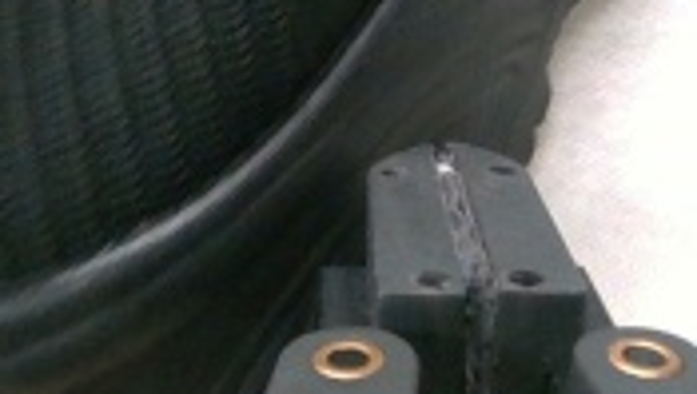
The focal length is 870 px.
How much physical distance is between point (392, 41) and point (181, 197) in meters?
0.047

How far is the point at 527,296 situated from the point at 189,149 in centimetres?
5.7

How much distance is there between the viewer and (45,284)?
0.121 meters

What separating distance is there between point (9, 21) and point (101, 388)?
0.166 feet

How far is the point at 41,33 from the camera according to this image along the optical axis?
0.388 ft

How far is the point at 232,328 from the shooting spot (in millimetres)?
126

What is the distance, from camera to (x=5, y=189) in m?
0.119

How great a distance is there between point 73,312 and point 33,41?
0.038 metres

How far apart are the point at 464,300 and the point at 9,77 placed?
0.236 feet

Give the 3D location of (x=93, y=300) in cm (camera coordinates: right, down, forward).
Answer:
(-3.6, 1.4, 12.3)

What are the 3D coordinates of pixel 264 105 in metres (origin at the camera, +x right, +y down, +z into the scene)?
(-0.013, -0.014, 0.132)

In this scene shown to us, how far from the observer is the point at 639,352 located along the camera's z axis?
0.075 meters

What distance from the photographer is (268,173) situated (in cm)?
11.6

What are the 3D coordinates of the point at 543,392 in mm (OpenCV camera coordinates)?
(19, 19, 83)

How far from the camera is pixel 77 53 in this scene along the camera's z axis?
0.119 meters

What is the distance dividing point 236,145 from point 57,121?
25 millimetres

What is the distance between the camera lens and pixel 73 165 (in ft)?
0.396

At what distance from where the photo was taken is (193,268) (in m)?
0.110
